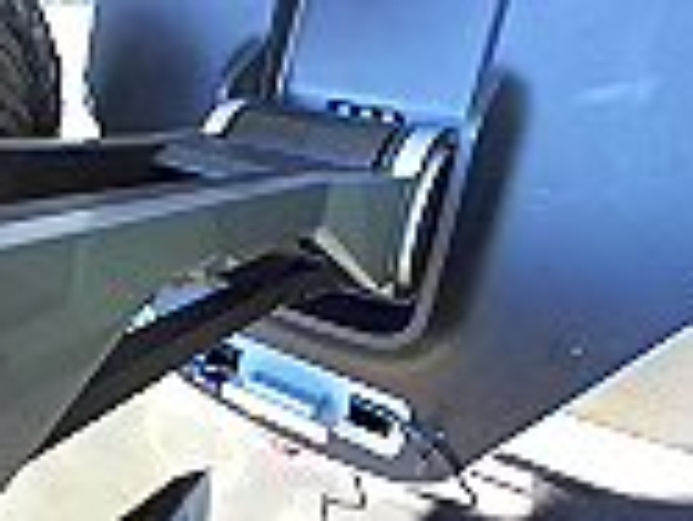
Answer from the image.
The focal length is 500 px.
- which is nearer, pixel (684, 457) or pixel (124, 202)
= pixel (124, 202)
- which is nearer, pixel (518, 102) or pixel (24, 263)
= pixel (24, 263)
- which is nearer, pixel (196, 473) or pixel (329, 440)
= pixel (196, 473)
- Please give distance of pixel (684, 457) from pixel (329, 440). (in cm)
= 44.9
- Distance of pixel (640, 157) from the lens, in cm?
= 37.0
